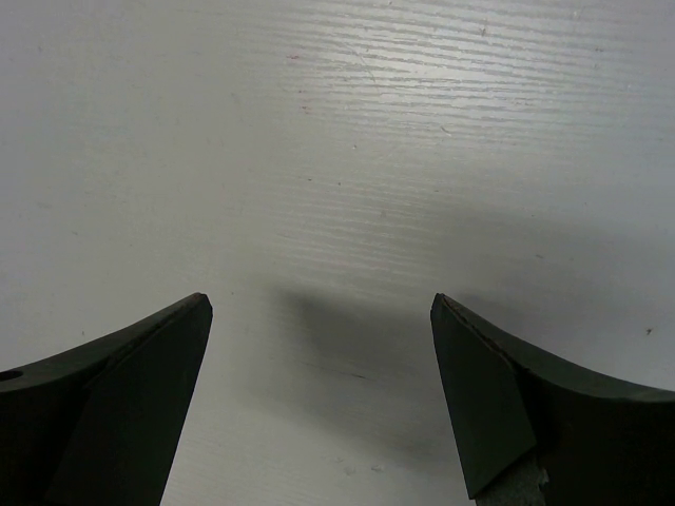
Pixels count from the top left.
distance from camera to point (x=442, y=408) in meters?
0.193
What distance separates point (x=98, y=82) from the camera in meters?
0.205
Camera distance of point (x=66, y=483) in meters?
0.074
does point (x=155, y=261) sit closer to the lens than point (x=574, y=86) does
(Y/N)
N
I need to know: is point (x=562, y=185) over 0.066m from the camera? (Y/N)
Y
